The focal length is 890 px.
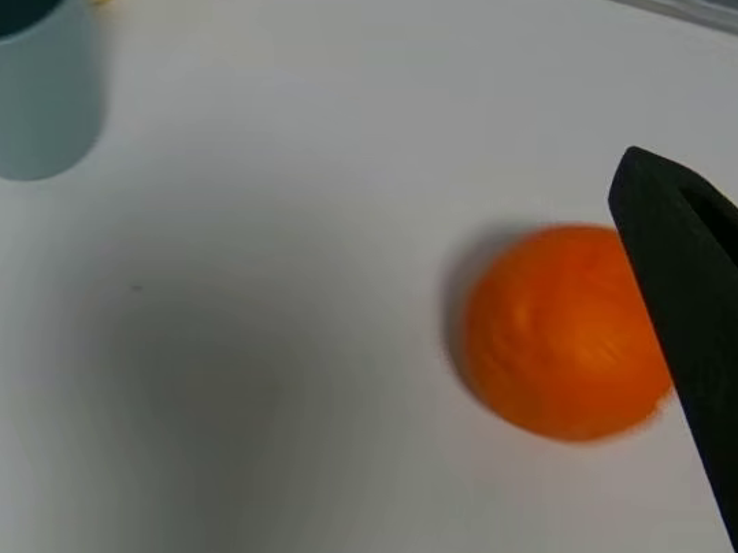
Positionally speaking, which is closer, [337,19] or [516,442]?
[516,442]

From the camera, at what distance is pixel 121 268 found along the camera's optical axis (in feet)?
1.190

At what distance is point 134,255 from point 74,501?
0.343 ft

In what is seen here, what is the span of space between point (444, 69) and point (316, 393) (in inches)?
7.12

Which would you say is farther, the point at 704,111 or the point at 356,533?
the point at 704,111

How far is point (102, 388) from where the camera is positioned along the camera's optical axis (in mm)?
338

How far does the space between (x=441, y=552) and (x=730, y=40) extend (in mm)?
301

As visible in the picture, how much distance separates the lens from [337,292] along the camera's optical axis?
379 millimetres

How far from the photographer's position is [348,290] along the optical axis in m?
0.381

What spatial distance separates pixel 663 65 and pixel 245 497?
0.297 m

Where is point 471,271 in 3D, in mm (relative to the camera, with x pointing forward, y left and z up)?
(397, -42, 3)

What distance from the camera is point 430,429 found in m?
0.361

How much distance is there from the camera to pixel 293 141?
16.15 inches

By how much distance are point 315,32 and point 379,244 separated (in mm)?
122

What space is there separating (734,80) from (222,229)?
0.265 m

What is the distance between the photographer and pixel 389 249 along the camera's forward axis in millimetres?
395

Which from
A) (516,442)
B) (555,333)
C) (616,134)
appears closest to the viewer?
(555,333)

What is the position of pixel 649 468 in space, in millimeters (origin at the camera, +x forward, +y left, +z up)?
(374, -104, -73)

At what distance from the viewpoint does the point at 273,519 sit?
33.1 cm

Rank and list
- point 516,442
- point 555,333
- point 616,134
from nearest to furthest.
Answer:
1. point 555,333
2. point 516,442
3. point 616,134

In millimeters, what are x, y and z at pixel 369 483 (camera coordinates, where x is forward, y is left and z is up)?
(346, 2, -77)

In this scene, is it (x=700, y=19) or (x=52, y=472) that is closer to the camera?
(x=52, y=472)

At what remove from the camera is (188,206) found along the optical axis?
383 millimetres
